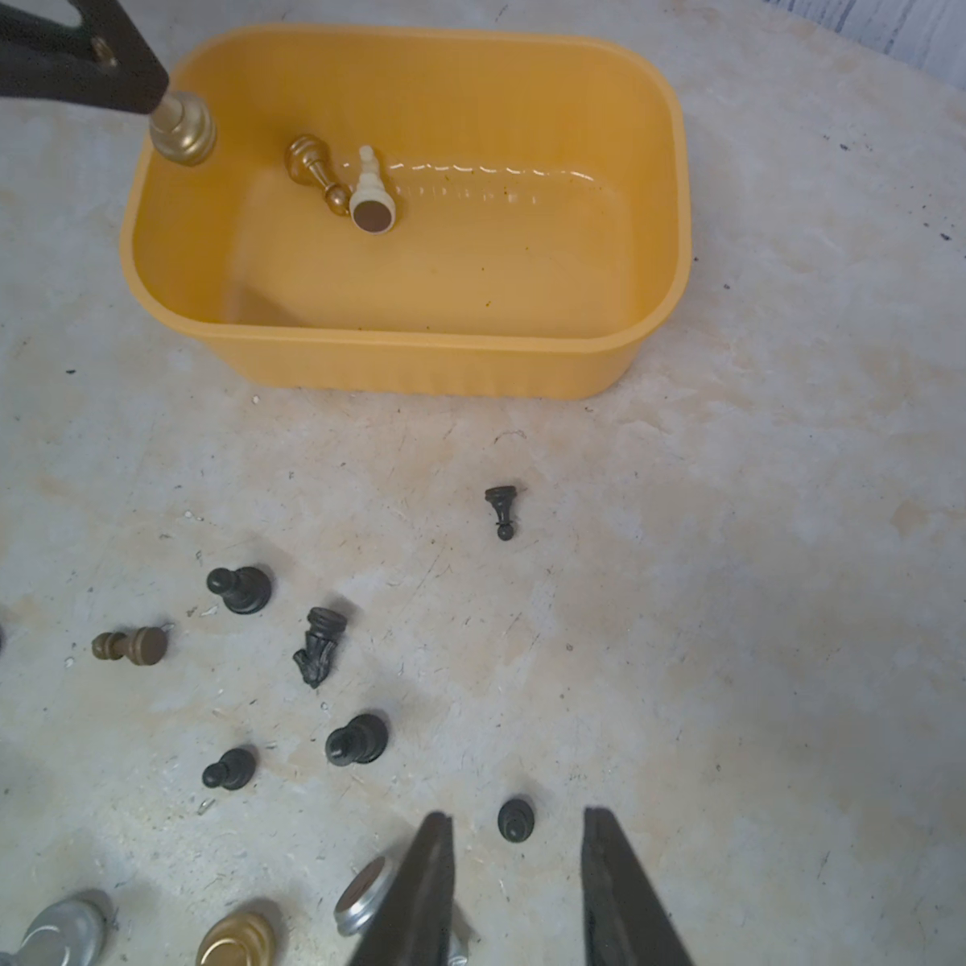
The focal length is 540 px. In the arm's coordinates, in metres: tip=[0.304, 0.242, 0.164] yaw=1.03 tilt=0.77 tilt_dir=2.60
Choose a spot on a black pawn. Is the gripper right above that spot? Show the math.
Black pawn: pixel (514, 815)
Spot straight below the gripper: (521, 736)
Error right in the picture ≈ -0.003 m
Error up in the picture ≈ -0.028 m
Picture right, in the arm's axes = (cos(yaw), sin(yaw)) = (cos(1.03), sin(1.03)) = (0.515, 0.857)
Picture up, in the arm's axes = (-sin(yaw), cos(yaw)) = (-0.857, 0.515)
Move = error right × picture right + error up × picture up = -0.003 × (0.515, 0.857) + (-0.028) × (-0.857, 0.515) = (0.022, -0.017) m
Goal = tip + move = (0.304, 0.242) + (0.022, -0.017) = (0.326, 0.225) m
Distance to move = √(0.022² + (-0.017)²) = 0.028 m
Lined up (within 0.02 m)? 0.028 ≥ 0.02, so no
